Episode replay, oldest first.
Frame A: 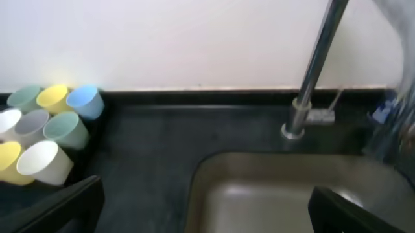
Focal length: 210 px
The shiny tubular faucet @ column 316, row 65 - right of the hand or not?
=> Yes.
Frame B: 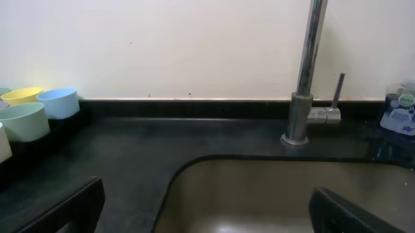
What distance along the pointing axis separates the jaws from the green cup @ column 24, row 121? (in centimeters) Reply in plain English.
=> Ignoring sideways offset, the green cup @ column 24, row 121 is ahead of the fingertips along the gripper's axis by 24.5 cm.
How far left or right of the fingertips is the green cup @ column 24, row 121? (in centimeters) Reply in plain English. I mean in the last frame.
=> I need to move sideways to line up with the green cup @ column 24, row 121, and the move is 32.3 cm to the left.
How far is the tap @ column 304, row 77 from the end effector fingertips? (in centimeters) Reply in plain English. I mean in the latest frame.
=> From the end effector fingertips to the tap @ column 304, row 77 it is 32.5 cm.
